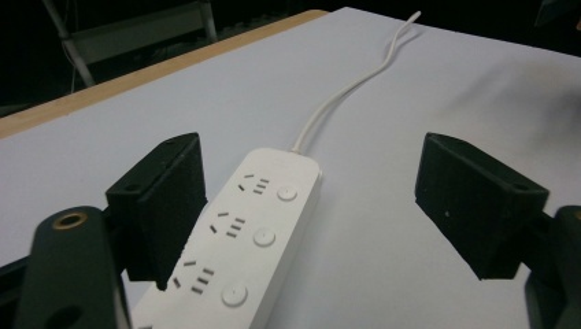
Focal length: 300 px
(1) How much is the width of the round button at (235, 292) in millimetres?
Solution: Maybe 15 mm.
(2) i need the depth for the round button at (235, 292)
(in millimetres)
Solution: I'd estimate 178 mm.
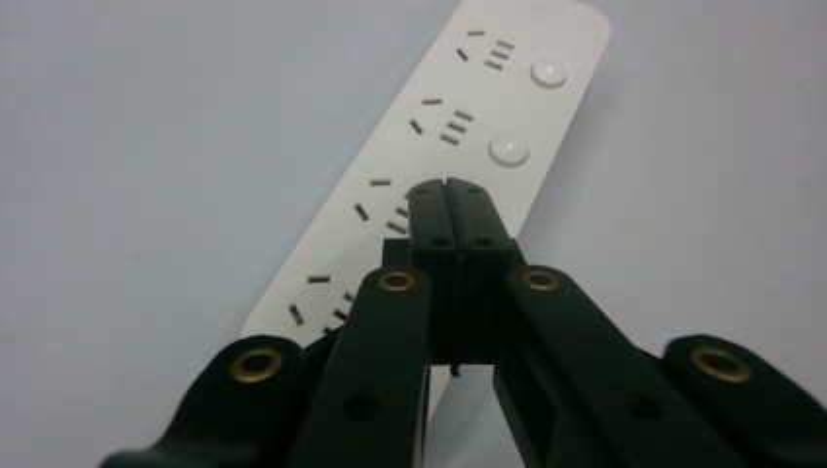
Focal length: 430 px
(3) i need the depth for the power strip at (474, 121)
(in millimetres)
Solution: I'd estimate 174 mm.
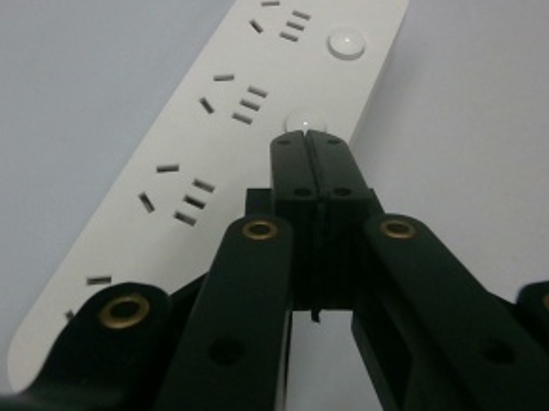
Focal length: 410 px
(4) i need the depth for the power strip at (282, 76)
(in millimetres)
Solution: I'd estimate 163 mm.
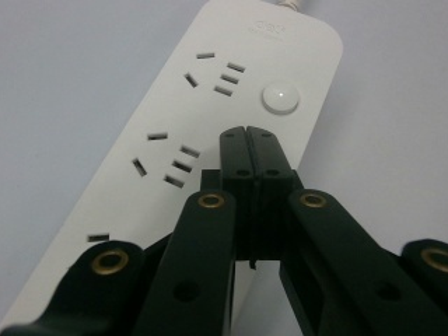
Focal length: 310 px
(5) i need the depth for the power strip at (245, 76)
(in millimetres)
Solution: I'd estimate 132 mm.
